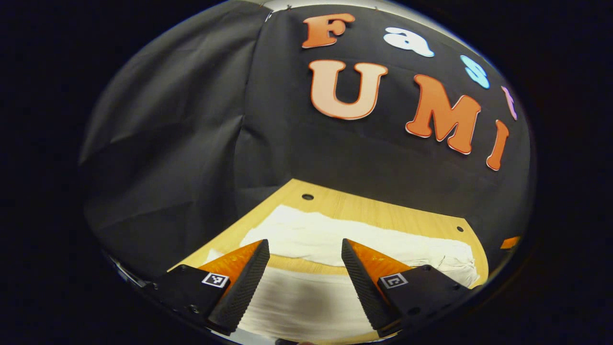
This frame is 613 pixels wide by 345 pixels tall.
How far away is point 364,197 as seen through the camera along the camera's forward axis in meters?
0.739

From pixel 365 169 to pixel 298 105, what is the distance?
440 mm

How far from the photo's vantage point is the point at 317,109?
1.916ft

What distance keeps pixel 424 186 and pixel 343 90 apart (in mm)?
611

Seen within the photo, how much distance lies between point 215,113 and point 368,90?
2.134ft

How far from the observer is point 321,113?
0.590m

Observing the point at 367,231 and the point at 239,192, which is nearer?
the point at 367,231

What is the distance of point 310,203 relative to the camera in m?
0.621

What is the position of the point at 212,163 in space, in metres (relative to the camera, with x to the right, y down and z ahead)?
(-0.422, -0.059, 0.602)

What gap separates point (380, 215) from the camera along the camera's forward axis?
22.72 inches

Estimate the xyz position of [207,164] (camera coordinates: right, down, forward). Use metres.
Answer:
(-0.438, -0.053, 0.581)

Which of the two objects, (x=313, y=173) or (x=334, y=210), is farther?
(x=313, y=173)

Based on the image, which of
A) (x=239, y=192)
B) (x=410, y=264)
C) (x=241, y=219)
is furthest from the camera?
(x=239, y=192)

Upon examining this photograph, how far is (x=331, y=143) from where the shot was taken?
648mm

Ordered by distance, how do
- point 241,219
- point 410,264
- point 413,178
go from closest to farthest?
point 410,264 < point 241,219 < point 413,178

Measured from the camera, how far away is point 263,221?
469mm

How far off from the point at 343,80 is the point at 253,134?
0.510 meters

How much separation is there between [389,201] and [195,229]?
101.1 centimetres

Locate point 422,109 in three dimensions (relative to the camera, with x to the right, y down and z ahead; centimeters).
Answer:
(45.2, -29.1, 41.3)

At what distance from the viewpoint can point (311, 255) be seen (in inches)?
13.23

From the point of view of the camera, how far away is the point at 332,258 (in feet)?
1.101

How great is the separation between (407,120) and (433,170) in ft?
0.952

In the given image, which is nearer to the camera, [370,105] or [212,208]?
[370,105]
